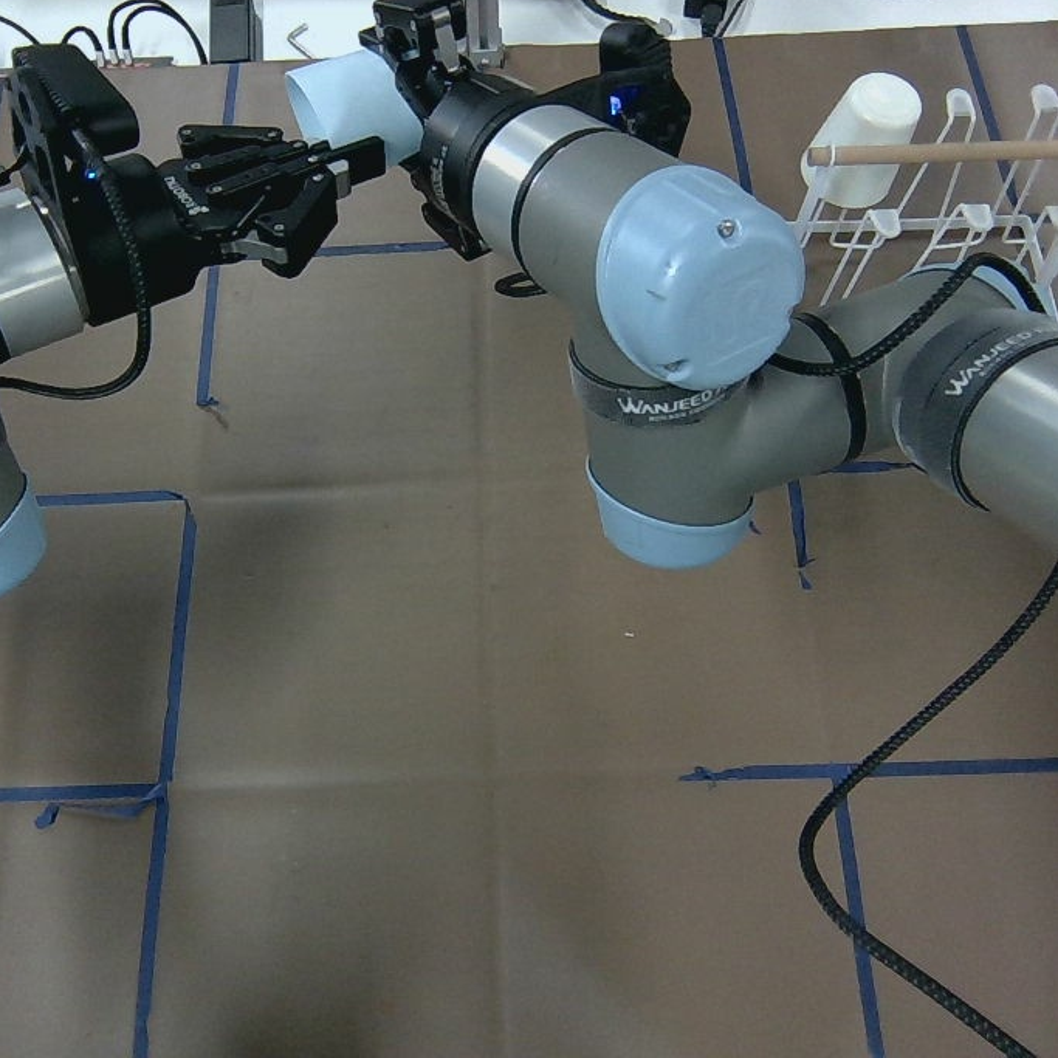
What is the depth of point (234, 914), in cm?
76.0
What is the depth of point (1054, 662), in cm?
80.1
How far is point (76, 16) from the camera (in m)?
1.24
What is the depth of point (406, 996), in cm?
73.3
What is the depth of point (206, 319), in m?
0.97
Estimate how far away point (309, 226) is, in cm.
55.5
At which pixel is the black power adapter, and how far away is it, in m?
(236, 28), 1.201 m
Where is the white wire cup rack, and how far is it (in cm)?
(1049, 172), 98.3 cm
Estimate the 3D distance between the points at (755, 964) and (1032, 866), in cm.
20.5
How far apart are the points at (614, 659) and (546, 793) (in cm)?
11.4
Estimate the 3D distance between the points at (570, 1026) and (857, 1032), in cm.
18.7
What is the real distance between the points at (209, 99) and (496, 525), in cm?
54.7
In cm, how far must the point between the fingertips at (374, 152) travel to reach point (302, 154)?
4.3
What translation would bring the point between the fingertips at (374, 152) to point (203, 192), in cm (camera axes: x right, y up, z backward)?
-8.4, -3.6, 4.8
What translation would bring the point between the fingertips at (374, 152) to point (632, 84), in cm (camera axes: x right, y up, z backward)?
13.2, 0.6, 8.5
